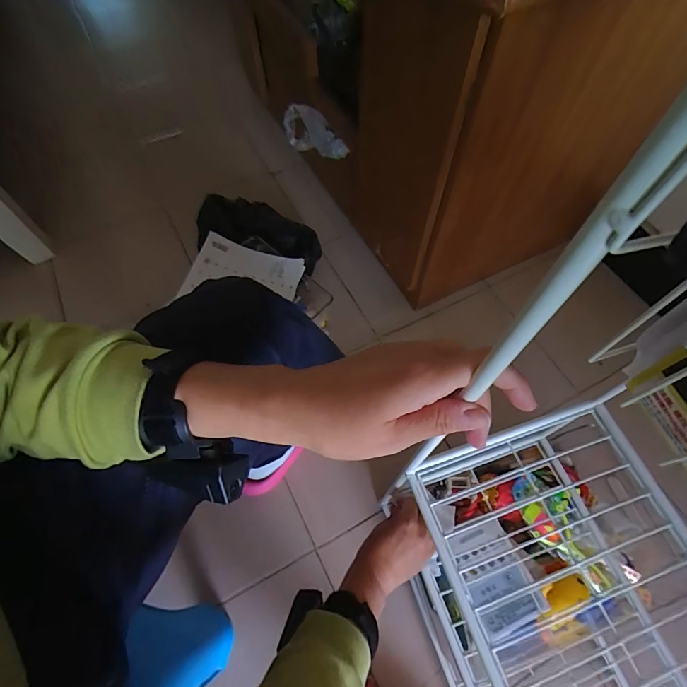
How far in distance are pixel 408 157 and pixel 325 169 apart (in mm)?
220

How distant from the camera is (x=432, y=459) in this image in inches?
16.78

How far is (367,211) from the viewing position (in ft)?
3.611

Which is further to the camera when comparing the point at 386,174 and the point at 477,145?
the point at 386,174

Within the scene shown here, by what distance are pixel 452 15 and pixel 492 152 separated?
0.591 feet

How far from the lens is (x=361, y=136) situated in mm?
834

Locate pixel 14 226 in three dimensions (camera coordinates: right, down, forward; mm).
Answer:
(-708, -252, 852)

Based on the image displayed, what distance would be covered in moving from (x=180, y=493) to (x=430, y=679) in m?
0.513

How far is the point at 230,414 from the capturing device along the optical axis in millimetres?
234

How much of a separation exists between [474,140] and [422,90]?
21.5 centimetres

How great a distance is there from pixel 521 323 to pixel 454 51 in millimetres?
638

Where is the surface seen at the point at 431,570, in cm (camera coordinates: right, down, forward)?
(11.2, 28.8, 50.3)

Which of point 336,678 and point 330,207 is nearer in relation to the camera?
point 336,678

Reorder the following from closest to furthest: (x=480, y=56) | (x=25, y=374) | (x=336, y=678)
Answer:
1. (x=25, y=374)
2. (x=336, y=678)
3. (x=480, y=56)

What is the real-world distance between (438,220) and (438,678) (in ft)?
2.358

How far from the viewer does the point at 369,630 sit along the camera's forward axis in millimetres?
374

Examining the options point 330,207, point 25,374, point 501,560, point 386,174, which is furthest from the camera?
point 330,207

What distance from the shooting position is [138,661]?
0.441m

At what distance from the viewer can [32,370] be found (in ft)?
0.828

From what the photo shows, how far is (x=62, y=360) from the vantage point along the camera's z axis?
0.256 metres

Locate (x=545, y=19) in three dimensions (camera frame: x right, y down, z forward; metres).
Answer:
(0.218, -0.348, 0.425)

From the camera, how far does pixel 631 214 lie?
101mm
